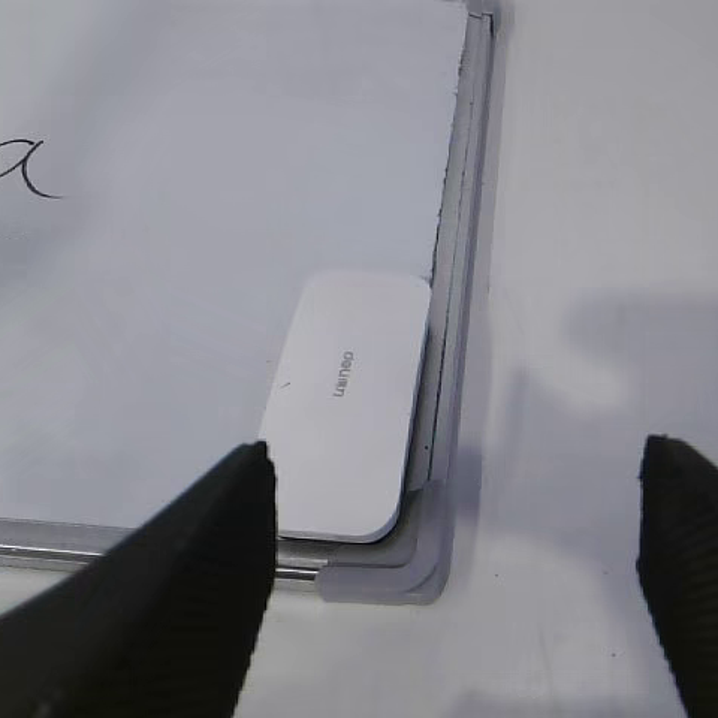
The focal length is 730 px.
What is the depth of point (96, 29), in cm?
52.9
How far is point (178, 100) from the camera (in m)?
0.48
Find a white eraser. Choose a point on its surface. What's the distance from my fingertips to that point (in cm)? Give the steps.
Where the fingertips would meet: at (454, 485), depth ≈ 12.1 cm
White eraser: at (335, 425), depth ≈ 29.7 cm
Ahead = object depth - fingertip depth = 29.7 - 12.1 = 17.6 cm
Right of the fingertips ≈ -5.0 cm
Down from the fingertips ≈ 1.3 cm
Straight-line distance = √(ahead² + right² + down²) = √(17.6² + (-5.0)² + 1.3²) = 18.3 cm
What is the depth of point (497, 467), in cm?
32.9
